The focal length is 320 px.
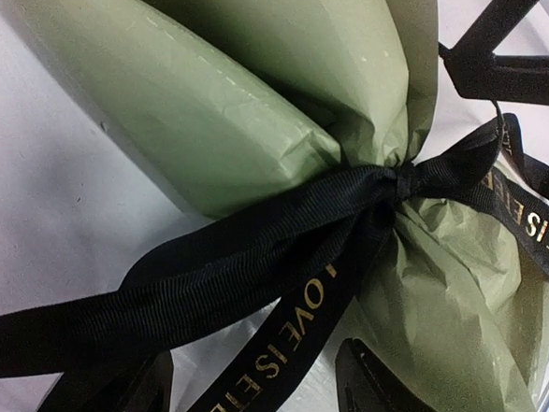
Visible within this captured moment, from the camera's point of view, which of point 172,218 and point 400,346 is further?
point 172,218

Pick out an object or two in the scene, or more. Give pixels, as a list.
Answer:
- gold-lettered ribbon strand (295, 339)

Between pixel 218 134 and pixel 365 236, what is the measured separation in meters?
0.053

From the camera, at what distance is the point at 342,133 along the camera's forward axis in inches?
3.57

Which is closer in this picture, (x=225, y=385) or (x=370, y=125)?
(x=370, y=125)

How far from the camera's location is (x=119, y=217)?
0.112 meters

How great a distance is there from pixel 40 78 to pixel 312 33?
0.393ft

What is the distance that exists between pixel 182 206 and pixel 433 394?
11.3 centimetres

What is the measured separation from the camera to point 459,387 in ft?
0.248

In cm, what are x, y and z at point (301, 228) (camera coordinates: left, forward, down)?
(-0.7, 8.1, 0.6)

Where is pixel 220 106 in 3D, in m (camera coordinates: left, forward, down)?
(0.014, 0.078, -0.025)

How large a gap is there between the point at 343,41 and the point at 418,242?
0.204 feet

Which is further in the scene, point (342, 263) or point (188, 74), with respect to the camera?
point (342, 263)

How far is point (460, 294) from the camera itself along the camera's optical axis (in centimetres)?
8.0

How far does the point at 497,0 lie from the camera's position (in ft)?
0.213

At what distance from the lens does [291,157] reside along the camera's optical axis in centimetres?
8.4

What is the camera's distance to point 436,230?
0.093 meters

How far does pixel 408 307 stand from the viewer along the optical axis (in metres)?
0.087
